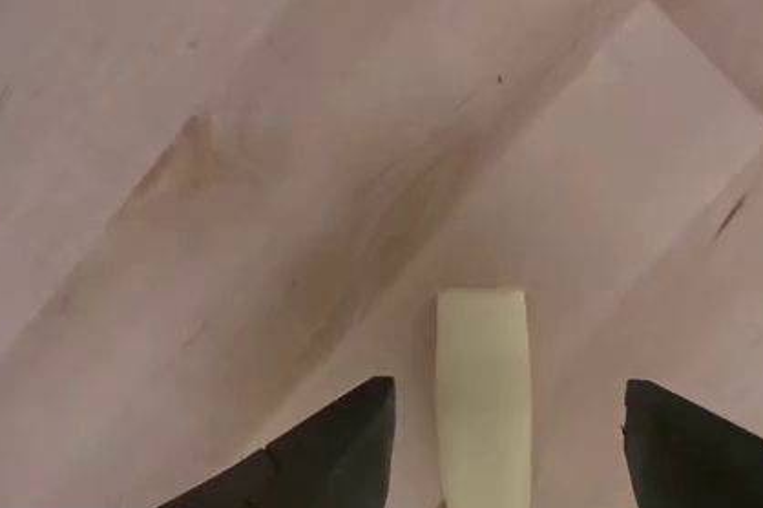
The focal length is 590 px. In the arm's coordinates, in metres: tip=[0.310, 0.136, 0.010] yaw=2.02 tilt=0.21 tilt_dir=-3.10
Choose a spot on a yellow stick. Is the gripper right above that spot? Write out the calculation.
Yellow stick: pixel (484, 428)
Spot straight below the gripper: (502, 373)
Error right in the image ≈ -0.004 m
Error up in the image ≈ -0.013 m
Image right, in the arm's axes = (cos(yaw), sin(yaw)) = (cos(2.02), sin(2.02)) = (-0.434, 0.901)
Image up, in the arm's axes = (-sin(yaw), cos(yaw)) = (-0.901, -0.434)
Move = error right × image right + error up × image up = -0.004 × (-0.434, 0.901) + (-0.013) × (-0.901, -0.434) = (0.013, 0.002) m
New position = tip + move = (0.310, 0.136) + (0.013, 0.002) = (0.323, 0.138) m
Distance to move = √(0.013² + 0.002²) = 0.013 m
Lined up (within 0.02 m)? 0.013 < 0.02, so yes
